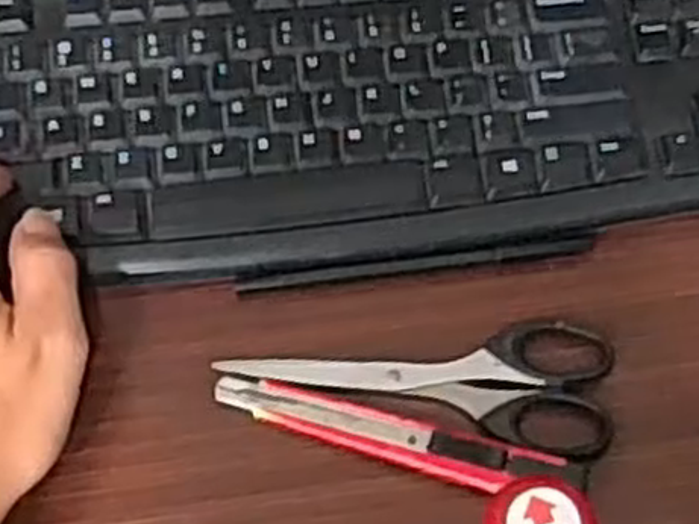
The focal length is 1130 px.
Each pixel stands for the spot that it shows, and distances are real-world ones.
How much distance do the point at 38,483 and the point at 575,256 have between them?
23.0 centimetres

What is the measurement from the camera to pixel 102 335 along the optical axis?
46.3 centimetres

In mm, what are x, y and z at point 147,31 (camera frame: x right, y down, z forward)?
(-87, -100, 505)

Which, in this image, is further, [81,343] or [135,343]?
[135,343]

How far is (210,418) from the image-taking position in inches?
17.24

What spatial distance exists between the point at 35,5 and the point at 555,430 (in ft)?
0.959

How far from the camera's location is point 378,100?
48.6 centimetres

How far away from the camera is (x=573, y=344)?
442 millimetres

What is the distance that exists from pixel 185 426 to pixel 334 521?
0.071 m

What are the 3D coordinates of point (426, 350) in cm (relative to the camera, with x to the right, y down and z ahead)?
(3.1, 3.5, 44.6)

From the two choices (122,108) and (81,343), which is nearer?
(81,343)

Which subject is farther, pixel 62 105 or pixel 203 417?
pixel 62 105

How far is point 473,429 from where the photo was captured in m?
0.423

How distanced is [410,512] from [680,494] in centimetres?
10.5

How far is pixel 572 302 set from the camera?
0.456m

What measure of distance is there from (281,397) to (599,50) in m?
0.207

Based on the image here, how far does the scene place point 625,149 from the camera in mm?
476

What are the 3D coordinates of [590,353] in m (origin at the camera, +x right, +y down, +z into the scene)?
(0.095, 0.036, 0.440)

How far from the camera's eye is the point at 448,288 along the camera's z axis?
1.507 ft

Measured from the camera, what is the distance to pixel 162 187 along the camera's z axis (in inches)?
18.67

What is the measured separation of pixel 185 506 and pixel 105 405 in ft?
0.182
